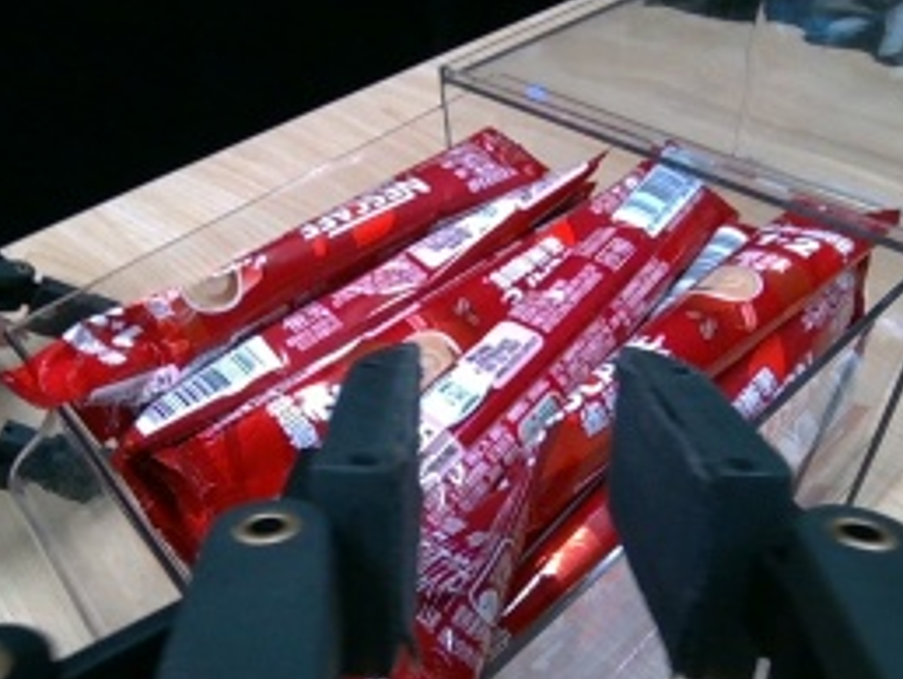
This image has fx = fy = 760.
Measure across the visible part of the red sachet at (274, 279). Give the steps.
Physical span ≈ 14.2 cm
Edge pixels: (29, 397), (531, 157)
Span in pixels = √((531 - 29)² + (397 - 157)²) = 556 px
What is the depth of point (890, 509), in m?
0.235
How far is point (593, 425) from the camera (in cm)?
11.9
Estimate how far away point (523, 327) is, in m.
0.152
